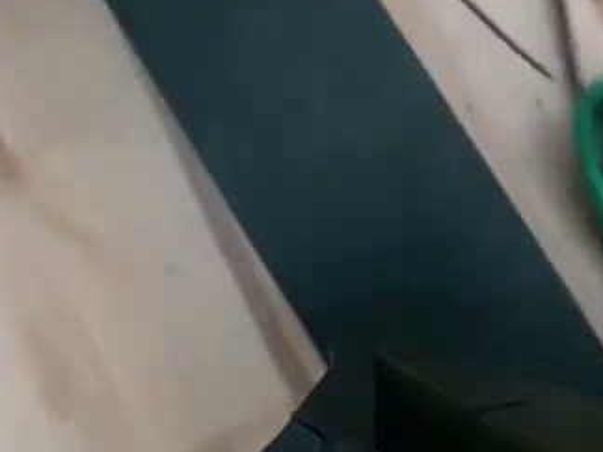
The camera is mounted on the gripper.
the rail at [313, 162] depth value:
18.0 centimeters.
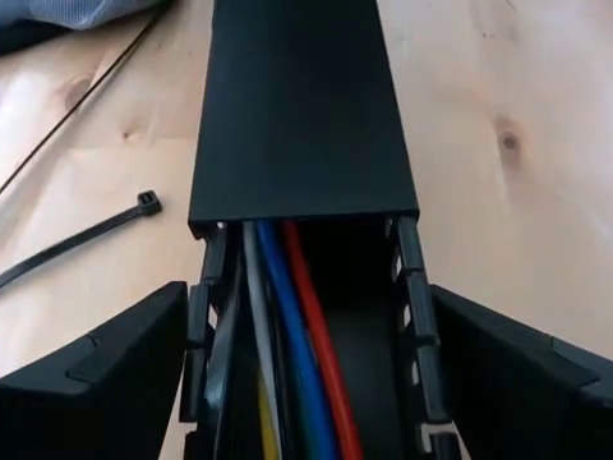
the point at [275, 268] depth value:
10.5 centimeters.
